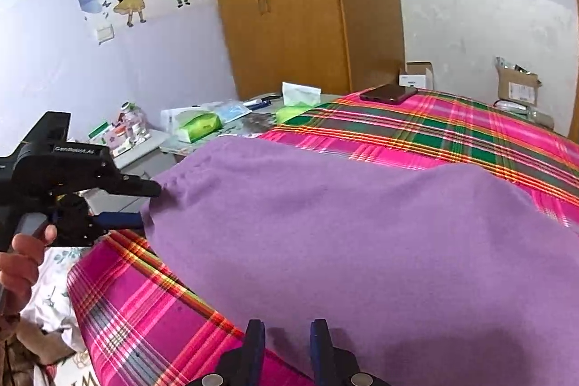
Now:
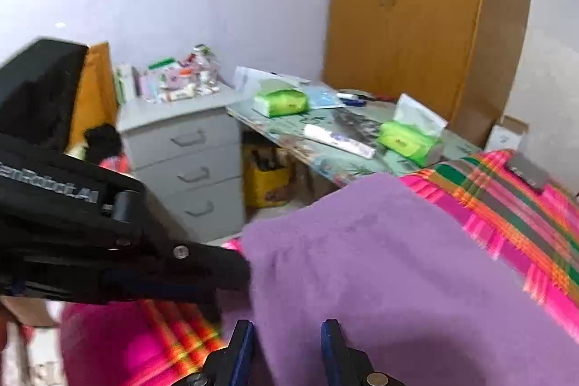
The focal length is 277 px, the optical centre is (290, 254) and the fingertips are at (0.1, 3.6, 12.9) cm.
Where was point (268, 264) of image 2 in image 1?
[172, 186]
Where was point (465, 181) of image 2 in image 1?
[311, 119]
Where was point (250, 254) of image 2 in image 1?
[161, 181]
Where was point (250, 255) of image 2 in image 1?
[161, 182]
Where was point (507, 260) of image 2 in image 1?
[336, 149]
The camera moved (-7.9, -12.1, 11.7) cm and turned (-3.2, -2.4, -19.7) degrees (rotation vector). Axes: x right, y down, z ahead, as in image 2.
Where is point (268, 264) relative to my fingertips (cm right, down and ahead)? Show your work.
Match in image 1: (172, 186)
Lens distortion: too large to triangulate
Depth by eye: about 13.5 cm
Right of the camera = (x - centre x) * depth / focal length = (268 - 290) * 13.5 / 277 = -1.1 cm
Down from the camera = (y - centre y) * depth / focal length = (264 - 254) * 13.5 / 277 = 0.5 cm
Offset = (right, down, depth) - fingertips = (-1.1, 0.5, 13.5) - (0.1, 3.6, 12.9) = (-1.2, -3.1, 0.6) cm
If I closed now, would that point be between the fingertips? no
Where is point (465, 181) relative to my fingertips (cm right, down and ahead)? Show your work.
Match in image 1: (311, 119)
Lens distortion: too large to triangulate
Depth by eye: about 26.1 cm
Right of the camera: about 19.9 cm
Down from the camera: about -8.4 cm
Offset = (right, down, depth) - fingertips = (19.9, -8.4, 26.1) - (0.1, 3.6, 12.9) = (19.8, -12.0, 13.2) cm
If I closed now, would that point be between the fingertips? no
